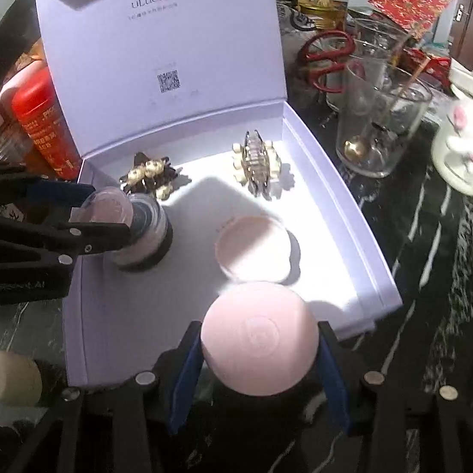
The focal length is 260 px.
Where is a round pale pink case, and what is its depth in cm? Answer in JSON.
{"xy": [259, 332], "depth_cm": 10.5}
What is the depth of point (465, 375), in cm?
16.6
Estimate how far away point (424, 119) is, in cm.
30.1
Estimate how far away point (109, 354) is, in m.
0.189
